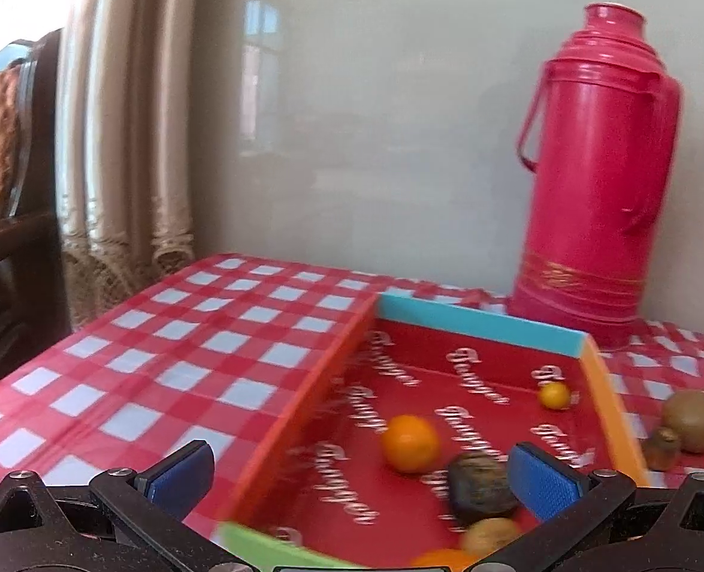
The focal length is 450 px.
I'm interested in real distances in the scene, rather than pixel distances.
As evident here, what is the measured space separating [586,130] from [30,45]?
86.5 centimetres

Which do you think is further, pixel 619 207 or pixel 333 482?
pixel 619 207

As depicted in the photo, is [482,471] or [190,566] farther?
[482,471]

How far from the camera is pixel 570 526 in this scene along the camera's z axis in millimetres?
66

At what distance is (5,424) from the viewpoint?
0.229 m

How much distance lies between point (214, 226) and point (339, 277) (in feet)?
0.797

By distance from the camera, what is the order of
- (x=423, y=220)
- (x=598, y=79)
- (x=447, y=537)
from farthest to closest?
(x=423, y=220)
(x=598, y=79)
(x=447, y=537)

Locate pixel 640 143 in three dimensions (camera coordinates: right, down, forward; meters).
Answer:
(0.257, -0.137, 0.328)

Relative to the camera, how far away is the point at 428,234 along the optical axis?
1.881ft

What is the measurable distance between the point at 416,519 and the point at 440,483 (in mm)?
32

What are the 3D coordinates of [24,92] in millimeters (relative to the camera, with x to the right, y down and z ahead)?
(-530, -335, 532)

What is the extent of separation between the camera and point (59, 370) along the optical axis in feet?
0.984

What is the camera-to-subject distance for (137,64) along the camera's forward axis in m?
0.514

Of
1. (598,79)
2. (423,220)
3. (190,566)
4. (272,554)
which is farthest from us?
(423,220)

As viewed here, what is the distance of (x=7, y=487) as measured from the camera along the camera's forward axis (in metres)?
0.068

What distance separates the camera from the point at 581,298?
0.397 m

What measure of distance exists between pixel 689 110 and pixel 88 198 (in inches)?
31.32

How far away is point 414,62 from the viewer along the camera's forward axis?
1.695 feet

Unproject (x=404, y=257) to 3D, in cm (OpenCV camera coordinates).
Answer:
(6.9, -3.8, 59.2)

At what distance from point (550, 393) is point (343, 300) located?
0.242 m

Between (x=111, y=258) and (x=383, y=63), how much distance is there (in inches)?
17.27

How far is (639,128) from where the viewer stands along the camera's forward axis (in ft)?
1.066
